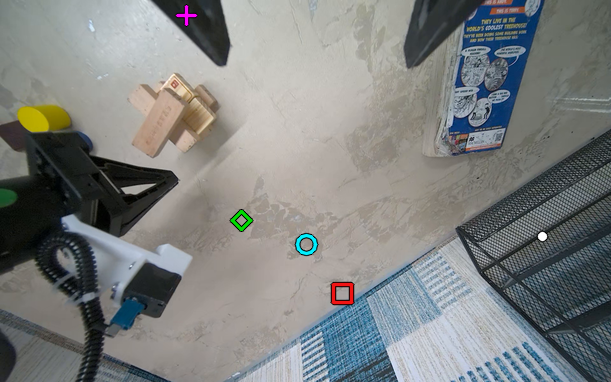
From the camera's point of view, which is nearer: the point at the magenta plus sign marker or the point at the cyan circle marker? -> The point at the magenta plus sign marker.
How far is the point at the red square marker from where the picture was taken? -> 49.3 cm.
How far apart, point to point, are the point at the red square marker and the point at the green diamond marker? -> 27.8 cm.
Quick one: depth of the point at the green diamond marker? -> 38.4 cm.
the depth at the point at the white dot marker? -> 37.9 cm.
